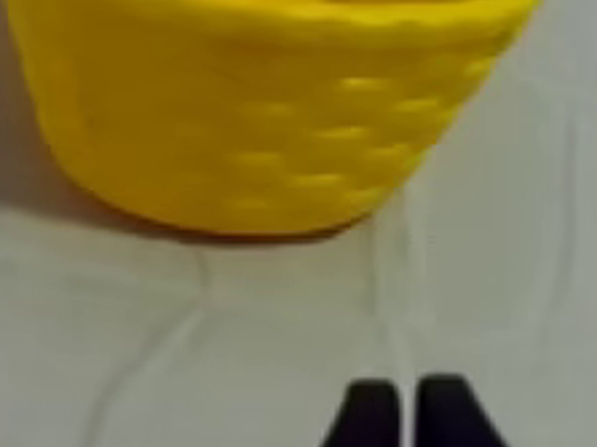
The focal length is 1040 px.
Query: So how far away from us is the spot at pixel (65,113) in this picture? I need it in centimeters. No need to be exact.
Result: Roughly 35 cm from the viewpoint.
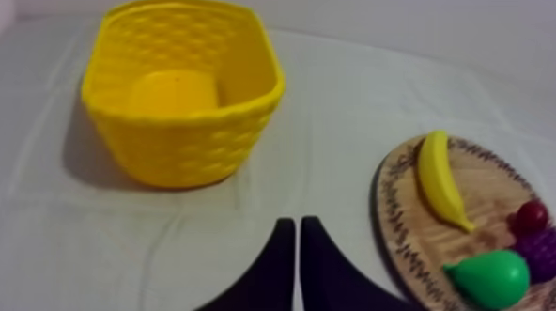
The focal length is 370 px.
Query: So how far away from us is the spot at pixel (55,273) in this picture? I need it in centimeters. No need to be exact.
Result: Roughly 28 cm from the viewpoint.
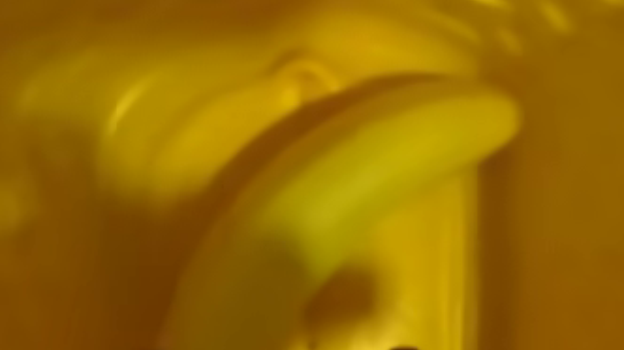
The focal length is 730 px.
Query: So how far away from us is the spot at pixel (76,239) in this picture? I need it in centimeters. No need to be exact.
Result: Roughly 20 cm from the viewpoint.
